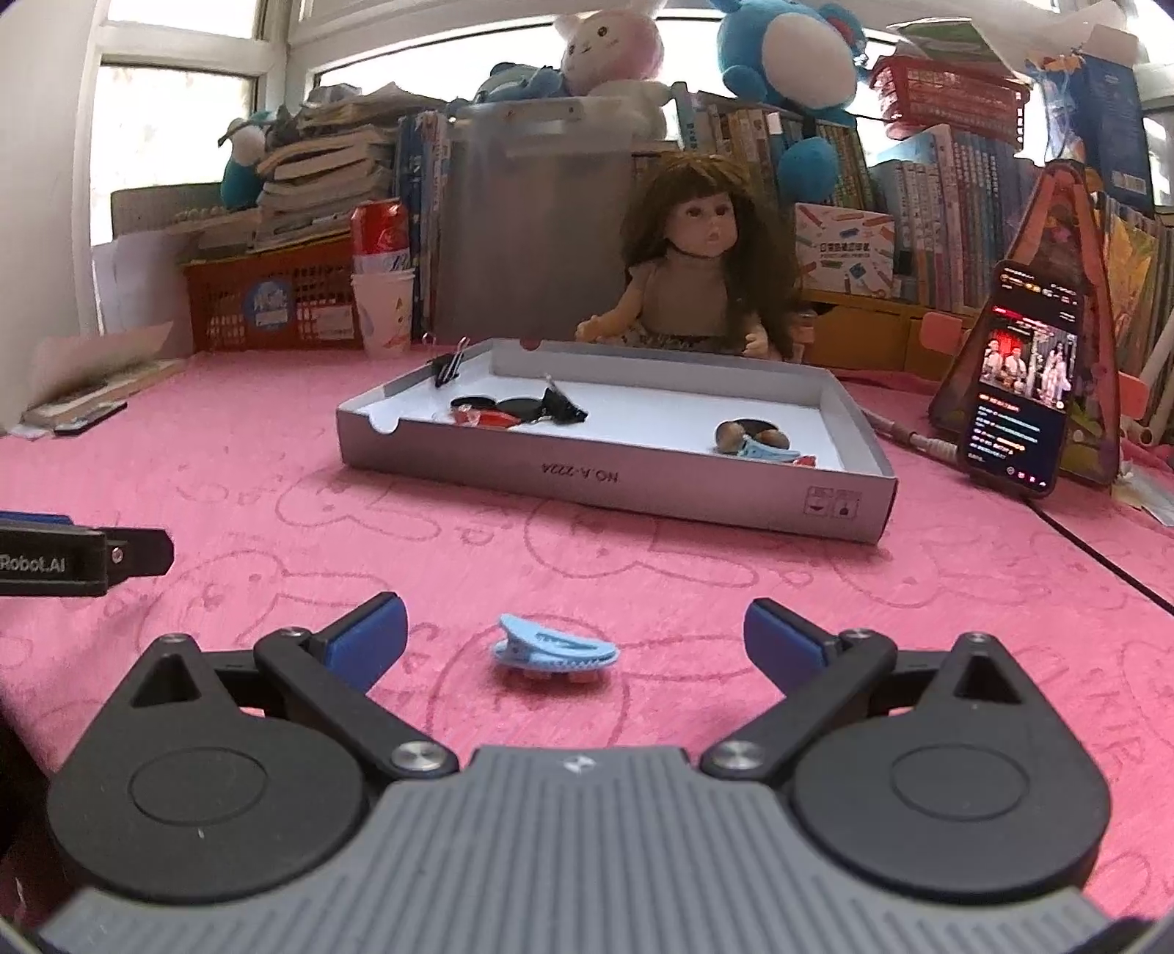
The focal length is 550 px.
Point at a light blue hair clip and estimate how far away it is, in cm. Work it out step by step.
Location: (552, 649)
Opposite edges: (501, 639), (607, 668)
Size in pixels = sqrt((607 - 501)**2 + (668 - 639)**2) = 110 px
Physical size ~ 3.4 cm
Depth = focal length * physical size / size in pixels = 550 * 3.4 / 110 = 17.0 cm
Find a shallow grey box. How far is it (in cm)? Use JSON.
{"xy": [858, 434], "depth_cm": 30.6}
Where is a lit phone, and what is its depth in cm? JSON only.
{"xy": [1023, 381], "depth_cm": 28.6}
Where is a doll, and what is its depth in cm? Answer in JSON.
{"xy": [698, 286], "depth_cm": 49.6}
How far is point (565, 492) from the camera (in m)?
0.272
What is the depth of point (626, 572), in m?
0.224
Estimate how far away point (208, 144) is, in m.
0.667
